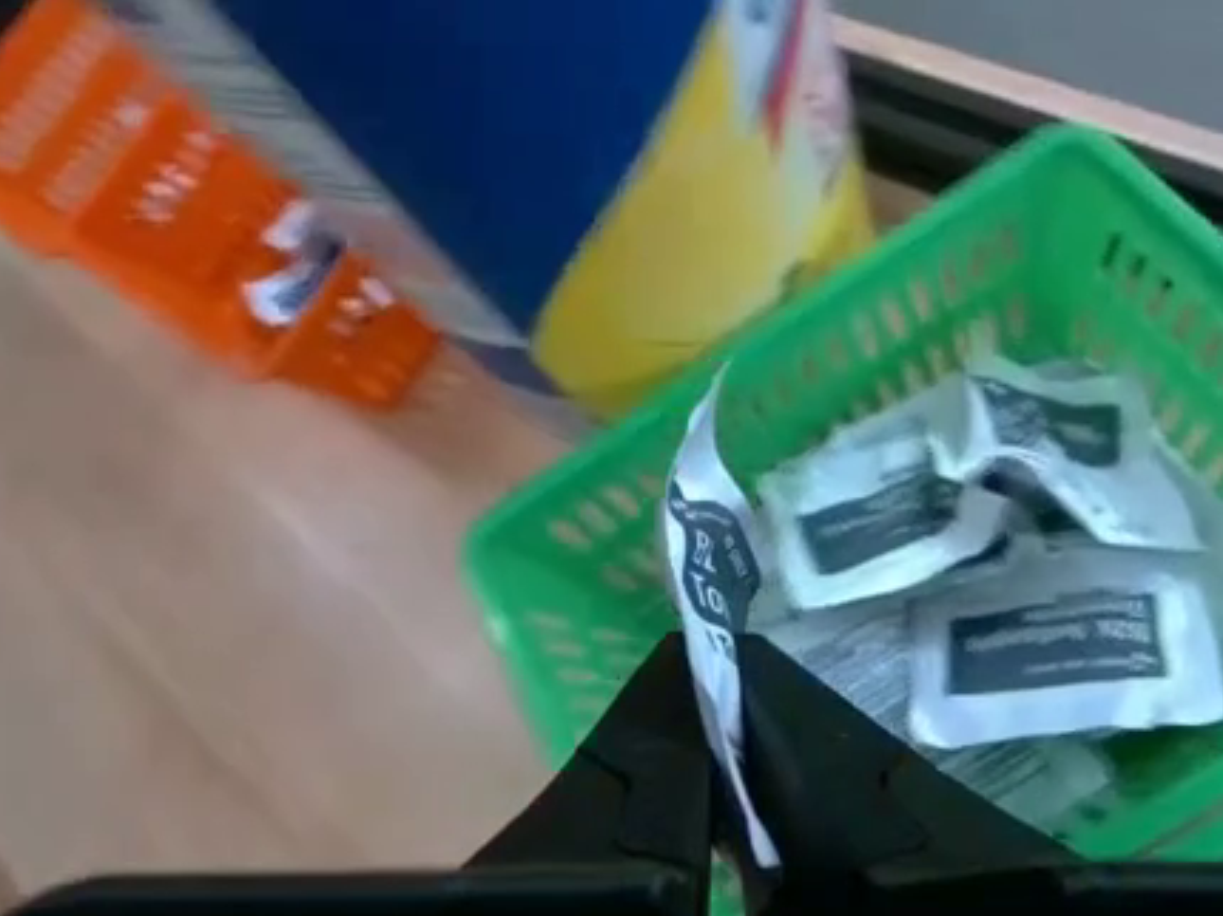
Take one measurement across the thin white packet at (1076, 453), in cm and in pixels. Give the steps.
Actual size ≈ 4.4 cm
Opposite edges: (939, 429), (1164, 469)
Size in the image = √((1164 - 939)² + (469 - 429)²) = 229 px
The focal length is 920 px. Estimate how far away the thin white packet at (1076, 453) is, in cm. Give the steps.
Distance from the camera = focal length × actual size / size in the image = 920 × 4.4 / 229 = 17.7 cm
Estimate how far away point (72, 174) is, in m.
0.36
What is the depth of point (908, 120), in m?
0.24
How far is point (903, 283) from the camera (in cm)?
19.0
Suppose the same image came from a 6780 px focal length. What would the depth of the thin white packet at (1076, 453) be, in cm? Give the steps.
Distance from the camera = focal length × actual size / size in the image = 6780 × 4.4 / 229 = 130.3 cm
